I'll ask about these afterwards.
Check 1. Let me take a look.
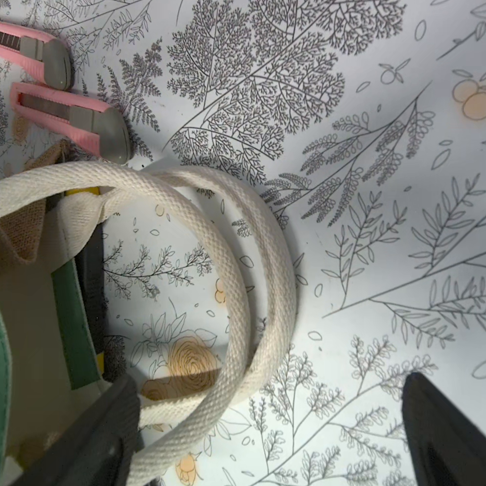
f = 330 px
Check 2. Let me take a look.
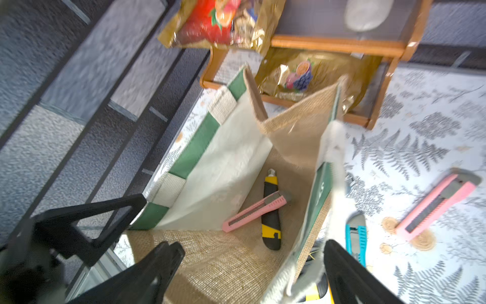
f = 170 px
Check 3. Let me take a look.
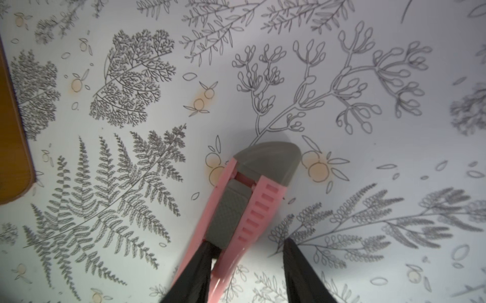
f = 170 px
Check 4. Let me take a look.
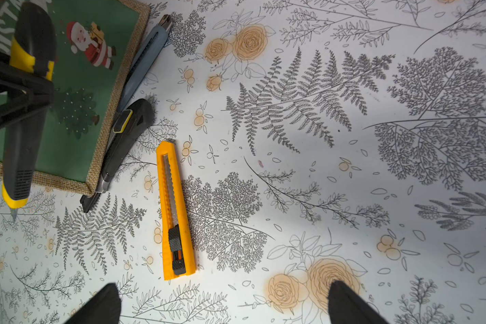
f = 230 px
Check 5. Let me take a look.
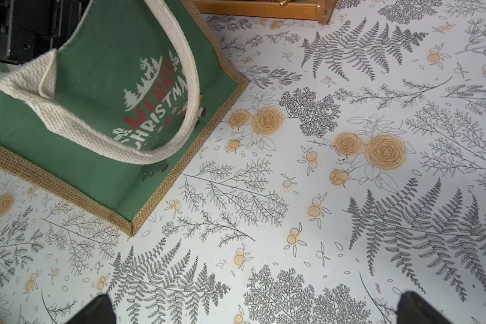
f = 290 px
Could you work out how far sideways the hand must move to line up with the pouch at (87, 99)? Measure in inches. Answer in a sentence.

The sideways correction needed to align the end effector with the pouch at (87, 99) is 5.2 in to the left.

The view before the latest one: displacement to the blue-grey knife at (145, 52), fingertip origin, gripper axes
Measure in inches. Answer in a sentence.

To touch the blue-grey knife at (145, 52), the robot must shift its gripper 4.0 in to the left, 3.0 in up and 10.4 in forward.

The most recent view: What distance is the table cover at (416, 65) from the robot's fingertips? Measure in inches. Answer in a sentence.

The gap from the gripper tips to the table cover at (416, 65) is around 13.8 in.

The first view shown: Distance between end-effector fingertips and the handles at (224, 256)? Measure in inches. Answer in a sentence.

From the end effector fingertips to the handles at (224, 256) it is 3.2 in.

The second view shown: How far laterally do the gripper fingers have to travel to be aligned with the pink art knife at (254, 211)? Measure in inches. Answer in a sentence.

To line the gripper up with the pink art knife at (254, 211), it needs to move 0.7 in to the right.

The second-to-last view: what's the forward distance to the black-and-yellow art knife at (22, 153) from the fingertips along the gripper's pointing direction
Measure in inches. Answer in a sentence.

The along-axis distance from the fingertips to the black-and-yellow art knife at (22, 153) works out to 3.1 in.

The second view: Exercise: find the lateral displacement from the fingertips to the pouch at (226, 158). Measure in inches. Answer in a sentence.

Centering the tool tip on the pouch at (226, 158) calls for a sideways translation of 1.3 in to the left.

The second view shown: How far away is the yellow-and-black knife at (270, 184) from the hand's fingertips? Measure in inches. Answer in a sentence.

The Euclidean distance from the gripper fingertips to the yellow-and-black knife at (270, 184) is 11.4 in.

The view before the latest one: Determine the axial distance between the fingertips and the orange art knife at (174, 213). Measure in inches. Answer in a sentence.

The fingertips would draw level with the orange art knife at (174, 213) after a forward move of 5.5 in.

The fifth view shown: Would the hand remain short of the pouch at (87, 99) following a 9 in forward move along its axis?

No

